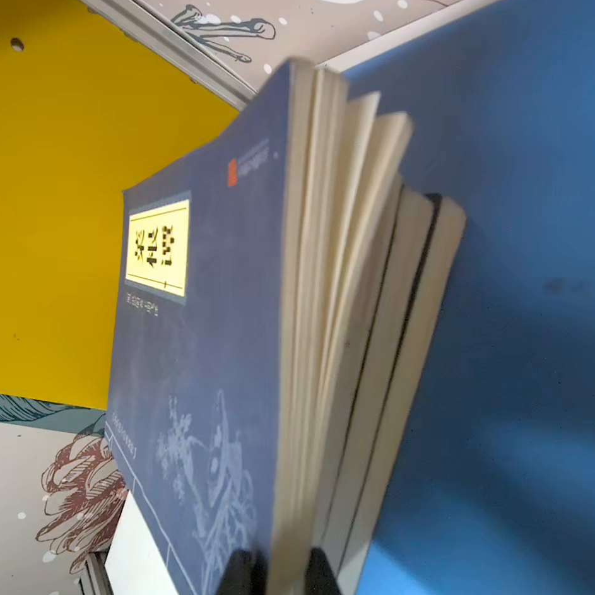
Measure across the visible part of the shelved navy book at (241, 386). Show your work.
Real size ≈ 13.8 cm
Edges: (179, 594), (335, 74)
Size in pixels = sqrt((335 - 179)^2 + (594 - 74)^2) = 543 px
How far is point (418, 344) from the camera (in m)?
0.130
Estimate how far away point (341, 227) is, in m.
0.083
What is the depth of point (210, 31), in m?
0.563
